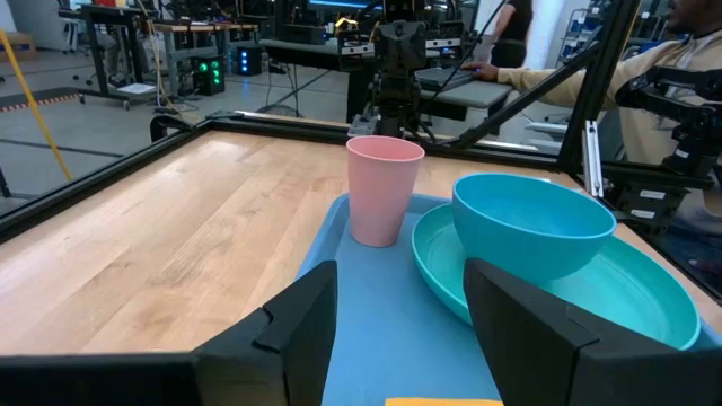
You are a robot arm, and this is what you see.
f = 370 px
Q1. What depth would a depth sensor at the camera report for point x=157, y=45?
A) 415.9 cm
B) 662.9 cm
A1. A

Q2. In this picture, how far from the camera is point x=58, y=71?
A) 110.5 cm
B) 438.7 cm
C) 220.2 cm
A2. B

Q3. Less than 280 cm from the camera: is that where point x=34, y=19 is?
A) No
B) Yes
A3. A

